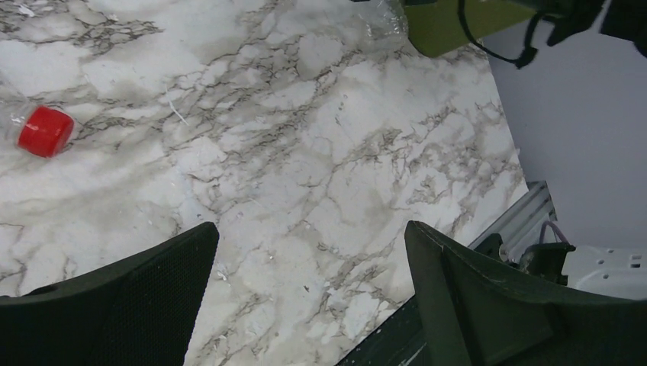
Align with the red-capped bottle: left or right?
left
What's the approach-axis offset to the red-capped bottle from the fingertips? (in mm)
80
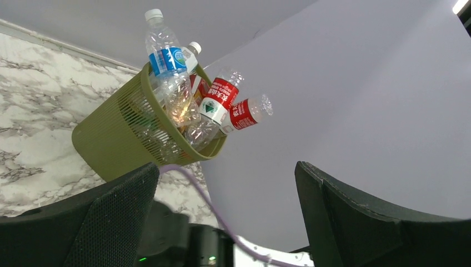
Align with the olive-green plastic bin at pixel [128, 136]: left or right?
left
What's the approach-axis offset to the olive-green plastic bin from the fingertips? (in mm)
241
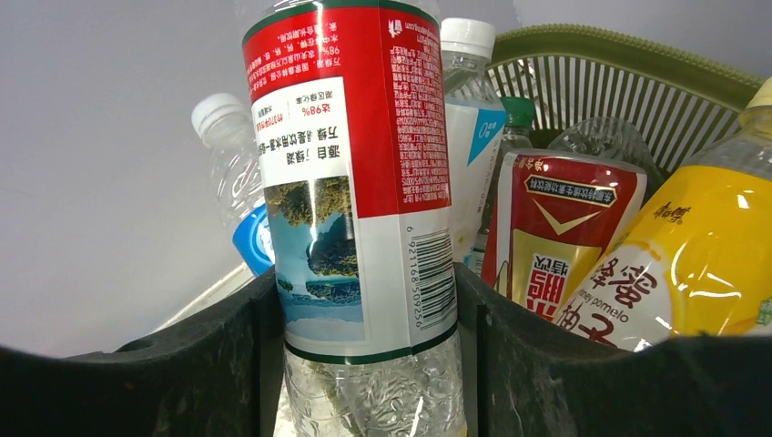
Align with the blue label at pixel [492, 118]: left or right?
right
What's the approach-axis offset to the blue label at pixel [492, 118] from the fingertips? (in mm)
87
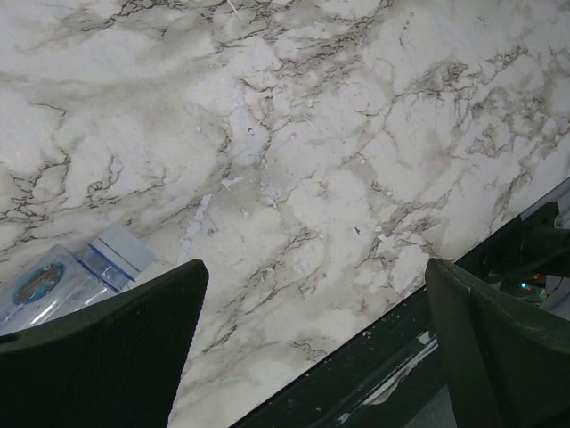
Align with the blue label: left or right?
left
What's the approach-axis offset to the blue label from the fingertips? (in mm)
32
